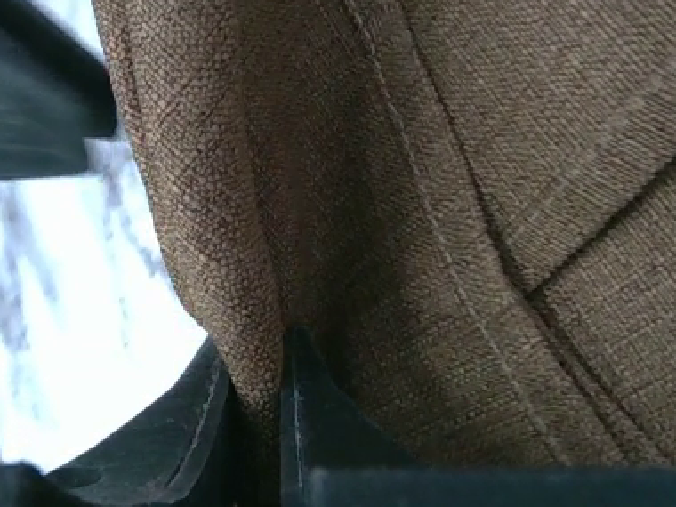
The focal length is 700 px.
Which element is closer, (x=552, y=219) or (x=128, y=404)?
(x=552, y=219)

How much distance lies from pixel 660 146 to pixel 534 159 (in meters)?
0.02

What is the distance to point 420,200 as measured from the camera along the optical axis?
12.7cm

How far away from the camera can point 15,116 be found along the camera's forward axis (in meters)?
0.11

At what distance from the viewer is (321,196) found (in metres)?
0.14

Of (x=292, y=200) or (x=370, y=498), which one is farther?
(x=292, y=200)

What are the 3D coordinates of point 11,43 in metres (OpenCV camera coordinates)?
(-0.052, -0.034, 0.108)

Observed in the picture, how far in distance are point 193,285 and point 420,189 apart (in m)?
0.04

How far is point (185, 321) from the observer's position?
0.20 m

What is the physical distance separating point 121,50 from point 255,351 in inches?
2.07

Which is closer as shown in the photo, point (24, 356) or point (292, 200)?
point (292, 200)

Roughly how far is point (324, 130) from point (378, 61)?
16 millimetres

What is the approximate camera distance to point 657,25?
0.10 m

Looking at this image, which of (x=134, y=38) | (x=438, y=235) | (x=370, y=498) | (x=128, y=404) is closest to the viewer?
(x=370, y=498)

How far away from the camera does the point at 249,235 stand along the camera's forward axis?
10.8cm

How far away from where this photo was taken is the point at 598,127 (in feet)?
0.35

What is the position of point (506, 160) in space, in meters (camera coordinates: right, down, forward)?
(0.028, -0.015, 0.117)

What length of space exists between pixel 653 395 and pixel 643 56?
0.05 metres

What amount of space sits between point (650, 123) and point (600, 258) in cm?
2.1

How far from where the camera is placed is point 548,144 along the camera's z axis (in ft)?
0.37

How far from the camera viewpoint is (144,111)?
103mm

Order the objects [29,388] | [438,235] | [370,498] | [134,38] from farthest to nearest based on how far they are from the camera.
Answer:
[29,388] > [438,235] > [134,38] > [370,498]

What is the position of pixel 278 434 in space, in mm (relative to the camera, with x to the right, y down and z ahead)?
(-8, 23, 88)
